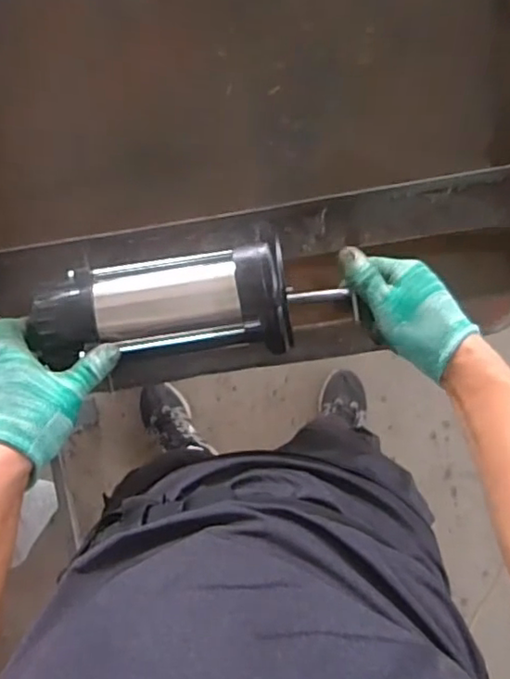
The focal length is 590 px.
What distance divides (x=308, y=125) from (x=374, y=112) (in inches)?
3.49

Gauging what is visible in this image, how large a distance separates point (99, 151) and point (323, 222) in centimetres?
36.6

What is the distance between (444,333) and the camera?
0.479 m

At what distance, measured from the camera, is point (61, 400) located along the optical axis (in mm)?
492

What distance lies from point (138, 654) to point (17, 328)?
32.7cm

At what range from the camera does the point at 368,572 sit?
386mm

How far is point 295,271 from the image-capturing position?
0.848 m

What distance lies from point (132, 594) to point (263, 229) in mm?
311

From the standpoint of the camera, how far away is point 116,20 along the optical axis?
2.536ft

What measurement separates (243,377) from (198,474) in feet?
3.010

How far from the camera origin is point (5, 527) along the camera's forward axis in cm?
44.6

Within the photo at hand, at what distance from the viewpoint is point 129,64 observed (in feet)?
2.593

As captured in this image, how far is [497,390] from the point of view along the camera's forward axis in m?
0.451

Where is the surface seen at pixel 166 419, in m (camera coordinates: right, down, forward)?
(-0.198, 0.184, 1.341)

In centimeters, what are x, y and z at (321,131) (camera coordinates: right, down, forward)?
(9.1, -27.9, 81.1)

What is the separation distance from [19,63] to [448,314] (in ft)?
2.052

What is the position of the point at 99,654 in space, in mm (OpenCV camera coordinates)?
(-78, 159, 295)

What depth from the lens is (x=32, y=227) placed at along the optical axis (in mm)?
810
